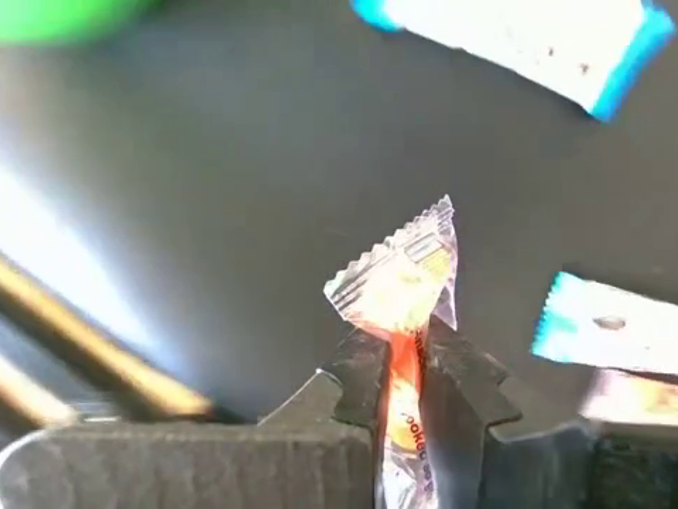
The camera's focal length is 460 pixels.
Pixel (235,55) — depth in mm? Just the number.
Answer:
175
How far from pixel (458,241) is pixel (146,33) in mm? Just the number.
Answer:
145
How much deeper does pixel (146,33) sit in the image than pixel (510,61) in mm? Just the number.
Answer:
31
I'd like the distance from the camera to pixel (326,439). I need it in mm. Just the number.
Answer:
35
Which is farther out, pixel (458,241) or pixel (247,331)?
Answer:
pixel (247,331)
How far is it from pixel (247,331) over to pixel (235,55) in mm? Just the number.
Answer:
111
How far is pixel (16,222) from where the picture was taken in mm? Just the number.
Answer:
212
